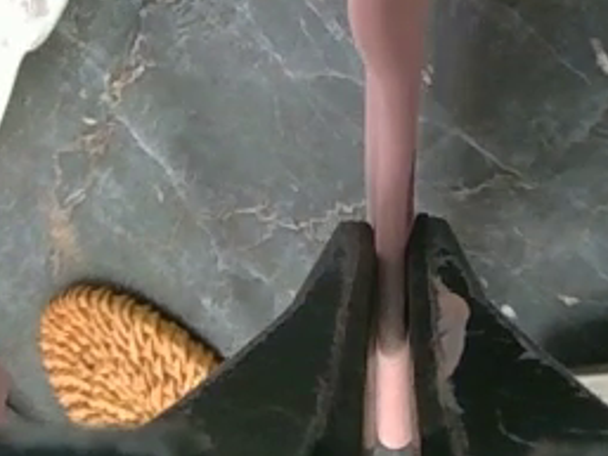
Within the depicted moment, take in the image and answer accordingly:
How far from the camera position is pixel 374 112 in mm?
127

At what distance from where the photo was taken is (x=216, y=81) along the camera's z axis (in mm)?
187

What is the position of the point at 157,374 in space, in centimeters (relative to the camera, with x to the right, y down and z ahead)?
(-3.6, 3.6, 26.7)

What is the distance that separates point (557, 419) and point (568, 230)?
7.5 cm

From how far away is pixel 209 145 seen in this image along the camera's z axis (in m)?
0.200

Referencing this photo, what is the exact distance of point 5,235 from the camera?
0.952 ft

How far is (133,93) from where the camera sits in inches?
8.15

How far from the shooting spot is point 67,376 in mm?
306

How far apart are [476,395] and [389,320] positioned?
4.0 cm

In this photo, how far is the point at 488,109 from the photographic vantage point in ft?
0.483

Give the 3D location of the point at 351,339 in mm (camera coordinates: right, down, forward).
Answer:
(5, 11, 101)

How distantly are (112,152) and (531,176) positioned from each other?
0.108 m

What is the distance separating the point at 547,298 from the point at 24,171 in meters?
0.147

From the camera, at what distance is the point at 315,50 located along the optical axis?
0.538 feet

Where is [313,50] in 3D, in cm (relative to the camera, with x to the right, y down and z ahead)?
(0.2, -2.9, 16.4)

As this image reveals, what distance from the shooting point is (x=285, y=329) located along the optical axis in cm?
10.4
